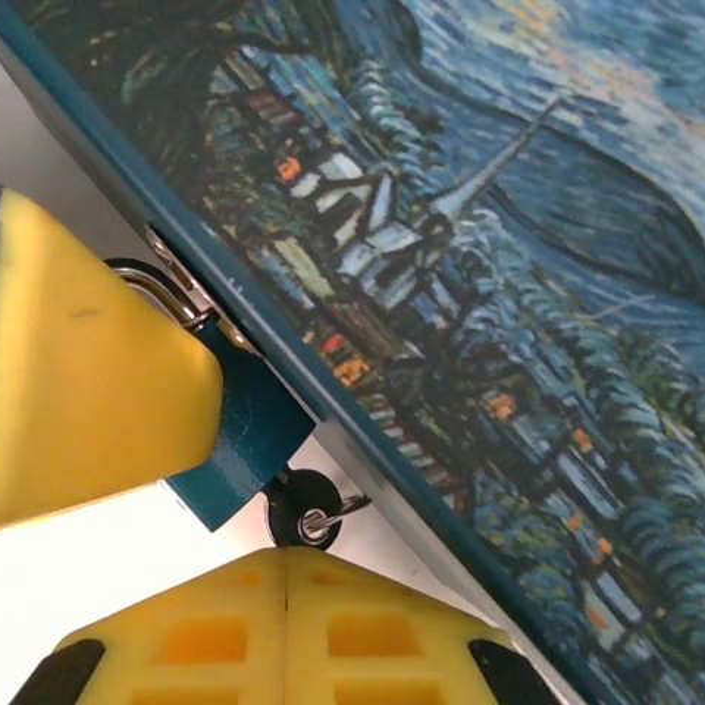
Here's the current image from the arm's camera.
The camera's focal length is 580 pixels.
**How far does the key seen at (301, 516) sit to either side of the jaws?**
Probably 3 millimeters right.

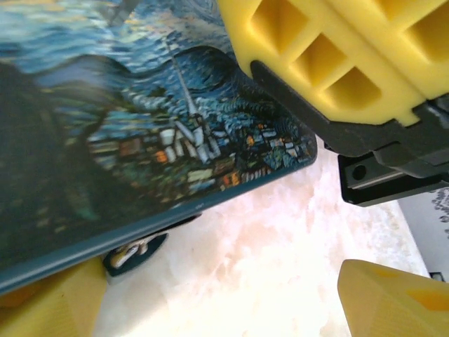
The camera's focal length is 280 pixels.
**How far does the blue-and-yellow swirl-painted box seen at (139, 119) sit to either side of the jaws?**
Probably 20 millimeters left.

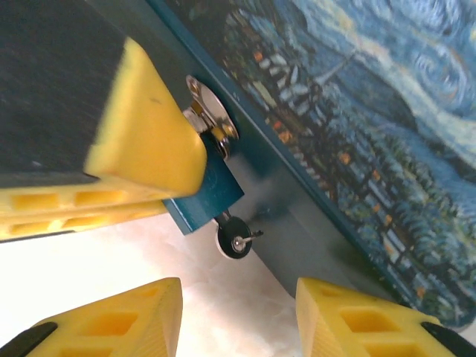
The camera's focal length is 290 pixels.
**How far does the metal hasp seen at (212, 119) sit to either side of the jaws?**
Probably 9 millimeters left.

